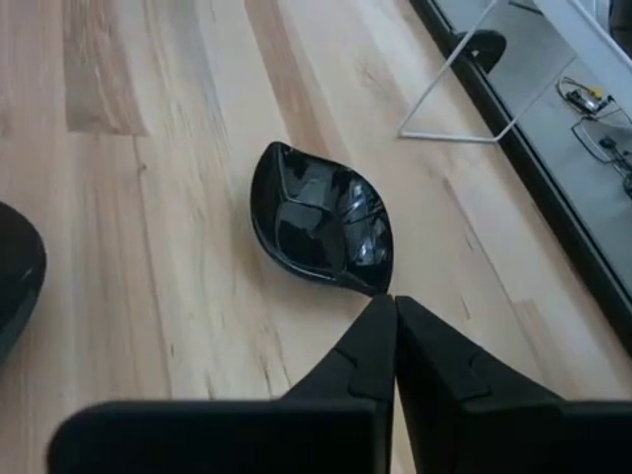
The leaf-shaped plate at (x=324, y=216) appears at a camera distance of 25 centimetres.
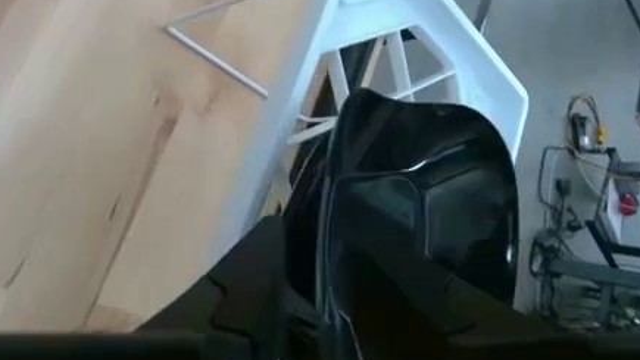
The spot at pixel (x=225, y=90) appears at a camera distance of 30 centimetres.
